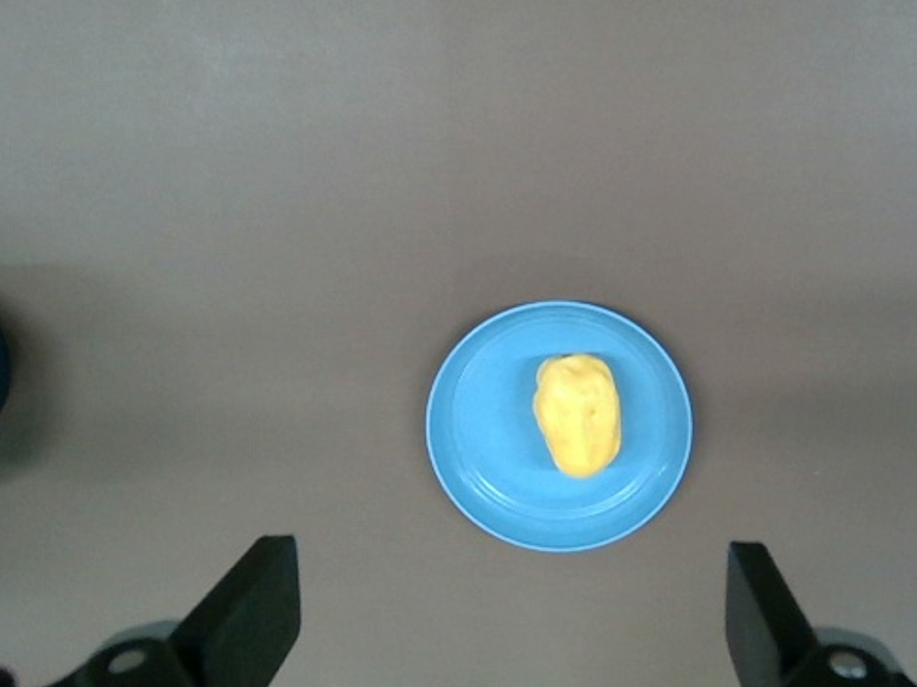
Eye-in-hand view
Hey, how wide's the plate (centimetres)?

20.0 cm

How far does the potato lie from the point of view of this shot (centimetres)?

50.4 cm

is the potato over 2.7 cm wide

yes

